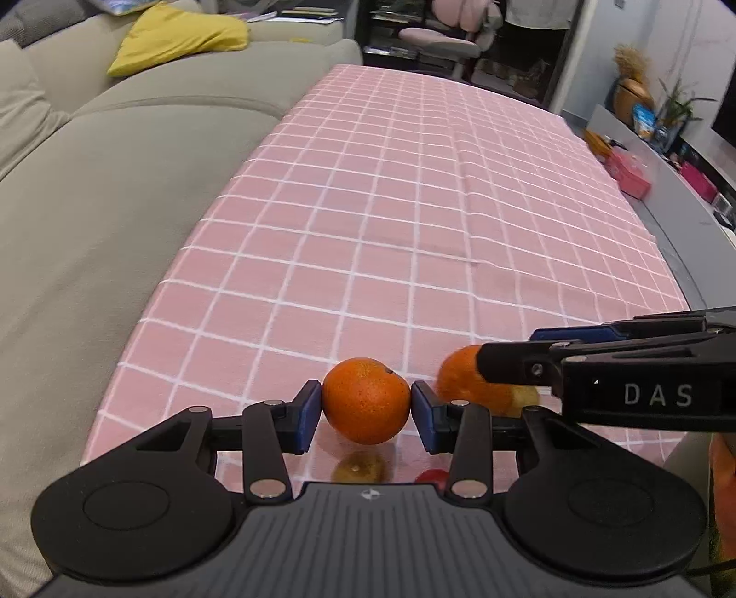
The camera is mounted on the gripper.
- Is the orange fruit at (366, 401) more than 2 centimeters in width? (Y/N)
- Y.
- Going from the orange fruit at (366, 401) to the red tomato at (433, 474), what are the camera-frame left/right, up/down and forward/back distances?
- 3.4 centimeters right, 5.0 centimeters down, 2.9 centimeters forward.
